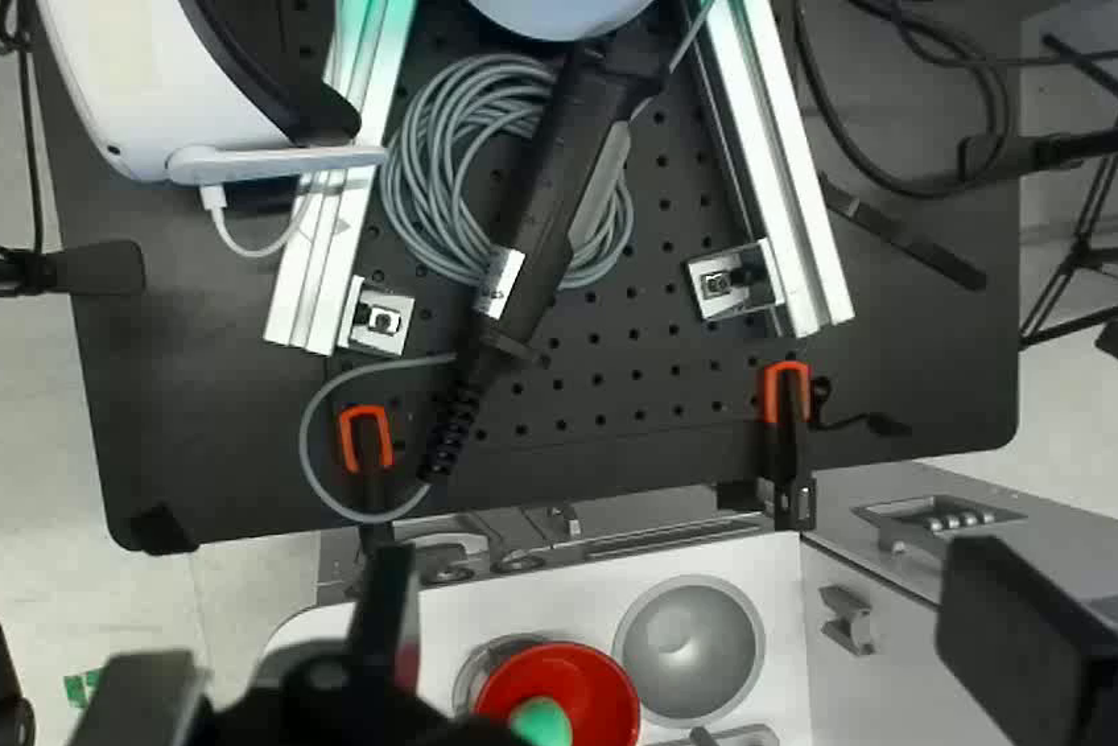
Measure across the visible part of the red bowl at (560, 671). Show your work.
True size ≈ 14.8 cm
Edge pixels: (506, 663), (636, 741)
Apparent size = √((636 - 506)² + (741 - 663)²) = 152 px
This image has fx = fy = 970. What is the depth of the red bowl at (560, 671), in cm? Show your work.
Depth = focal length · true size / apparent size = 970 · 14.8 / 152 = 94.4 cm
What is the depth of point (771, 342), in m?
0.637
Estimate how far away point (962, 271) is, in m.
0.655
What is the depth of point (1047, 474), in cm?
168.0
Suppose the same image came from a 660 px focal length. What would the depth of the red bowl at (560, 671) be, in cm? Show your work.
Depth = focal length · true size / apparent size = 660 · 14.8 / 152 = 64.3 cm
